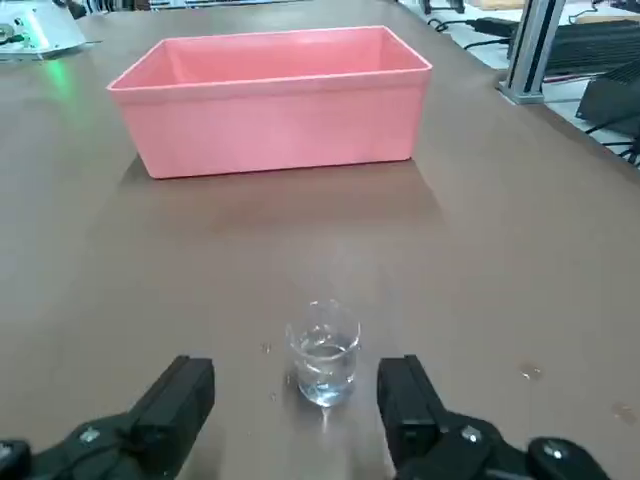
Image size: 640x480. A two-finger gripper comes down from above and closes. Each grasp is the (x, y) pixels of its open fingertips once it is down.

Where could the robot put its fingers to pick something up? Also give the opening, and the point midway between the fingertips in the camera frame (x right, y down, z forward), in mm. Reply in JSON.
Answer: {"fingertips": [[278, 380], [375, 366]], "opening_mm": 57, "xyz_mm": [3, 76, 227]}

